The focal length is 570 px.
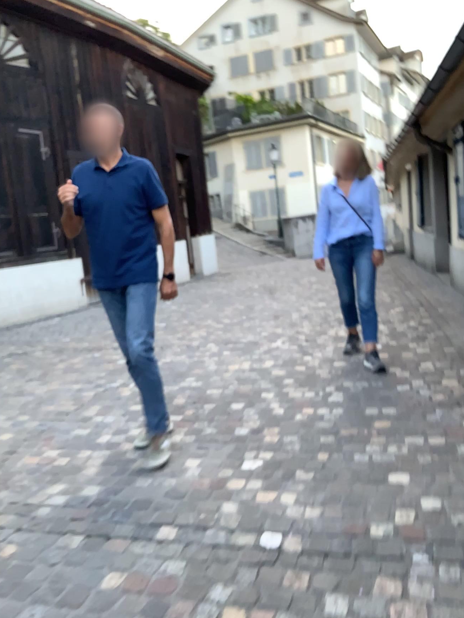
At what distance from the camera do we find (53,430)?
3.60 m

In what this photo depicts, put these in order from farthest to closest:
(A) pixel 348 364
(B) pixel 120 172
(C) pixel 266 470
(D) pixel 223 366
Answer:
(D) pixel 223 366 → (A) pixel 348 364 → (B) pixel 120 172 → (C) pixel 266 470

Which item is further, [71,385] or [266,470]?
[71,385]

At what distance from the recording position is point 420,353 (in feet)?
14.4

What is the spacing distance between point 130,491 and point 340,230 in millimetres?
2473

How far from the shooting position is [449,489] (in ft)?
7.80

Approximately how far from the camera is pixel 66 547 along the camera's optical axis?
2.28m

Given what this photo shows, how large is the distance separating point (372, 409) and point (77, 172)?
213cm

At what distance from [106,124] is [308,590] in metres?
2.28

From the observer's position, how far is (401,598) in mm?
1807

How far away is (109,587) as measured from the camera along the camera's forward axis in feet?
6.63

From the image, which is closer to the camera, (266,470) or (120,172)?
(266,470)

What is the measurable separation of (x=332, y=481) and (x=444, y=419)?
86cm

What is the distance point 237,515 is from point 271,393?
1.55 metres

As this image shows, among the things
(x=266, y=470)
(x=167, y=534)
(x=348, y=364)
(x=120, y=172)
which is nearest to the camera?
(x=167, y=534)

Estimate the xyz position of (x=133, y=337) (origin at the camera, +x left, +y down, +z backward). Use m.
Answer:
(0.54, 0.16, -3.13)

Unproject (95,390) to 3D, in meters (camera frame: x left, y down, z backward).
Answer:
(1.03, 0.62, -4.37)

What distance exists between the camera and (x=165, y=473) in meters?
2.82

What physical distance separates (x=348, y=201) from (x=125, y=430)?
2262 millimetres

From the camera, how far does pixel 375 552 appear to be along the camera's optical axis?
2.04 meters

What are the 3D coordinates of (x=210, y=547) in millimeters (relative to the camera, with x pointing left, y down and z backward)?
(81, 899, -2171)

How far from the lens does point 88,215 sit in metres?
3.06
